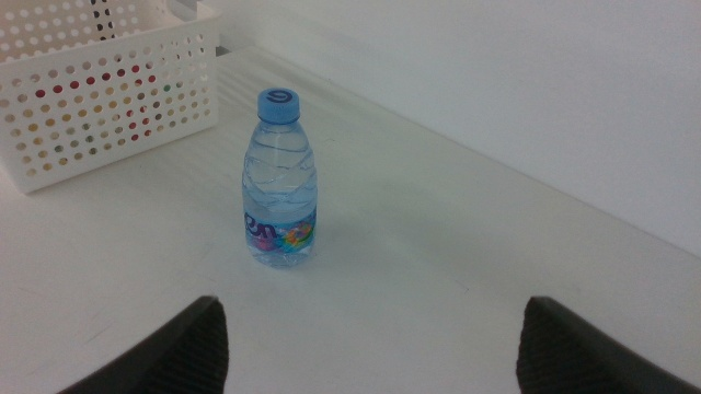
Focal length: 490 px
**Along the tool's pointing axis, how far past the tip is the shiny printed label at x=280, y=232 in centimetres?**
28.6 cm in the pointing direction.

**In order to align with the shiny printed label at x=280, y=232, should the arm translate left or right?**
For the shiny printed label at x=280, y=232, it's left.

